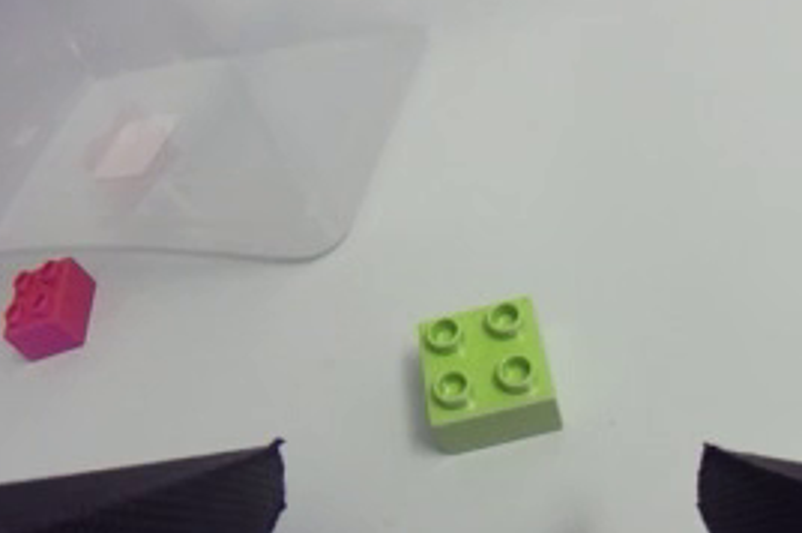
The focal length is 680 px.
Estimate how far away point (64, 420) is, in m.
0.210
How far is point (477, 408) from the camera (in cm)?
16.5
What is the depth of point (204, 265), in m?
0.239
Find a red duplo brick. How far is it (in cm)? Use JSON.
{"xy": [43, 321], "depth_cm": 21.5}
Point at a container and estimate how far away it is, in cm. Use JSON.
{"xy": [97, 22], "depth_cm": 15.0}
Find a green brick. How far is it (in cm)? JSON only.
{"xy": [489, 399], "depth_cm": 16.5}
